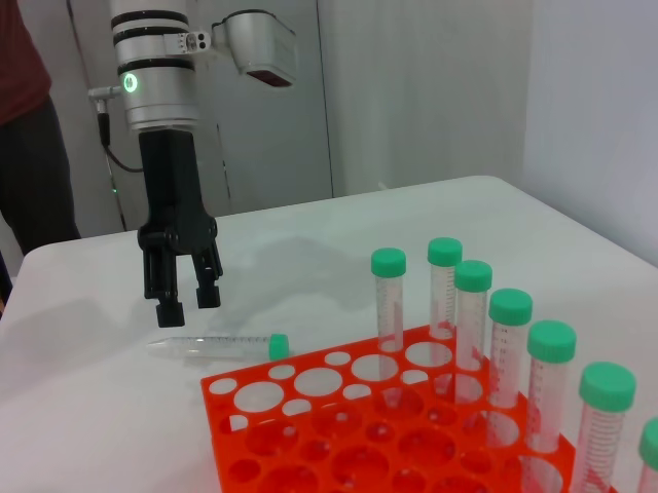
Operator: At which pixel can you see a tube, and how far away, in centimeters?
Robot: <217, 346>, 46.9 centimeters
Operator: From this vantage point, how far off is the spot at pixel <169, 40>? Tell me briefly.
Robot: Somewhere near 39.3 centimeters.
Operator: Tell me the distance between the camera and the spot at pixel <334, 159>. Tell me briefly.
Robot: The depth is 162.8 centimeters.
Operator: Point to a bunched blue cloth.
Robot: I can't answer that: there isn't a bunched blue cloth in the photo.
